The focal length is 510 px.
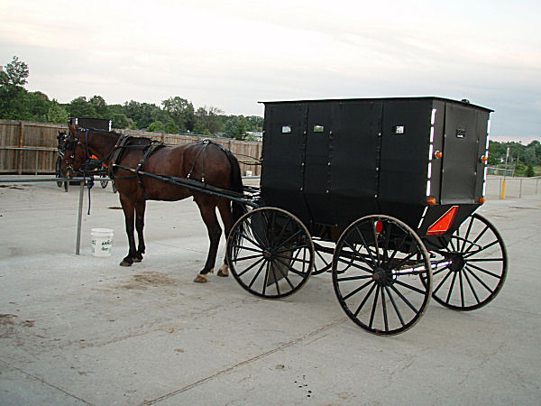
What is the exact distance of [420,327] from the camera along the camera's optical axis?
235 inches

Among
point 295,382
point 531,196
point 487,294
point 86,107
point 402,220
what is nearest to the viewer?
point 295,382

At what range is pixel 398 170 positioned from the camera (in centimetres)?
552

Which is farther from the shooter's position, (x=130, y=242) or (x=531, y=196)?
(x=531, y=196)

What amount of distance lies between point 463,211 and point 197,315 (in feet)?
11.2

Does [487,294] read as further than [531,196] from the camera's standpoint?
No

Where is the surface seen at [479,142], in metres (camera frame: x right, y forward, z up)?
(2.51, 6.16, 0.73)

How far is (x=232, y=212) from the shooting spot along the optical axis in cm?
796

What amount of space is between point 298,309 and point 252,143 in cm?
2870

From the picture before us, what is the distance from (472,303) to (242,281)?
126 inches

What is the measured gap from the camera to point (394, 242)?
590 centimetres

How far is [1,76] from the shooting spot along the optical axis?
143ft

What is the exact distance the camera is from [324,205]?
20.5ft

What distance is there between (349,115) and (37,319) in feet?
13.4

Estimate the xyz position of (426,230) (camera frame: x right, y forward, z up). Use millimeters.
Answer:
(1755, 5793, -310)

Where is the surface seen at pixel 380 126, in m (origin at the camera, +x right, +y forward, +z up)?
(1.22, 5.65, 0.84)

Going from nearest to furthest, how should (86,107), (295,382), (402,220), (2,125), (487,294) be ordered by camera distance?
(295,382)
(402,220)
(487,294)
(2,125)
(86,107)

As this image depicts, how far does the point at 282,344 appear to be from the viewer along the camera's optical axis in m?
5.18

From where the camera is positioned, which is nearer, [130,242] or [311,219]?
[311,219]

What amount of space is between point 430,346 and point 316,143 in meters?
2.63

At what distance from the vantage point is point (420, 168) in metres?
5.38

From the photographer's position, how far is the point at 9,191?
18469mm

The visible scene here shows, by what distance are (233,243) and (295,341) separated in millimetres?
1975
